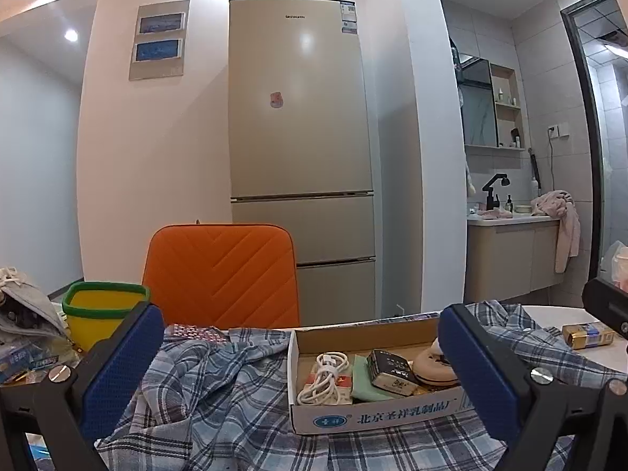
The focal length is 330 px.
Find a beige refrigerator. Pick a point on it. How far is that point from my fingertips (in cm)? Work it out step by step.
Where the fingertips would meet: pixel (297, 294), depth ≈ 13.1 cm
Beige refrigerator: pixel (298, 108), depth ≈ 114.2 cm
Ahead = object depth − fingertip depth = 114.2 − 13.1 = 101.1 cm
Right of the fingertips ≈ 0.0 cm
Down from the fingertips ≈ -40.1 cm
Distance = √(ahead² + right² + down²) = √(101.1² + 0.0² + (-40.1)²) = 108.8 cm
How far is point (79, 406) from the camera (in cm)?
5.6
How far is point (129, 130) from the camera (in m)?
1.534
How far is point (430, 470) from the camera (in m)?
0.192
